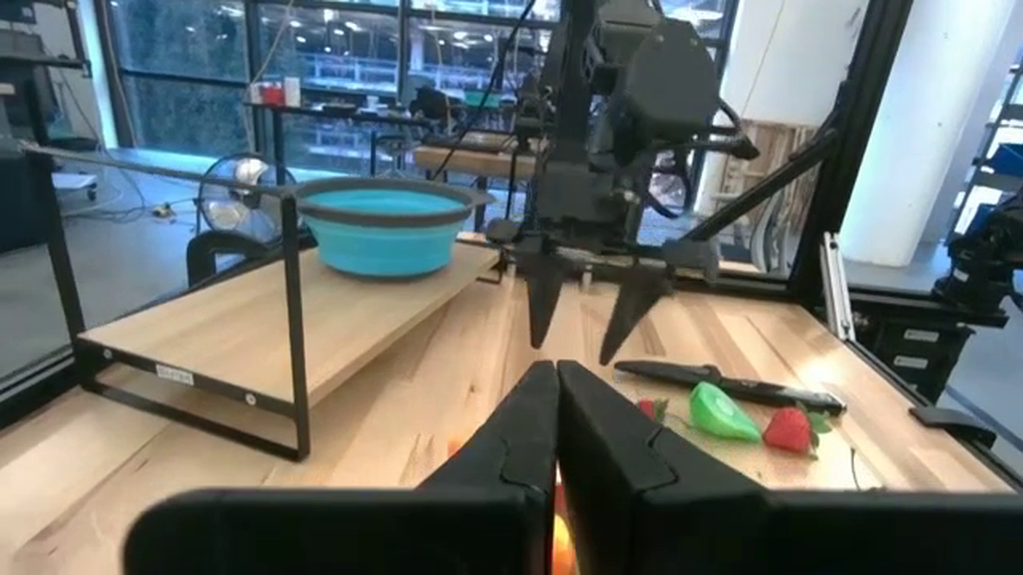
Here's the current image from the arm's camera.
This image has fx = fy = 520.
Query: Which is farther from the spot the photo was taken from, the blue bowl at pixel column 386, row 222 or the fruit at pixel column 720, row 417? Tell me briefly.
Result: The more distant is the blue bowl.
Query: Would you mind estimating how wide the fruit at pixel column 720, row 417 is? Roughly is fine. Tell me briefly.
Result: Roughly 33 mm.
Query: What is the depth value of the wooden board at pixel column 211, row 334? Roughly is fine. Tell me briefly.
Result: Estimated at 409 mm.
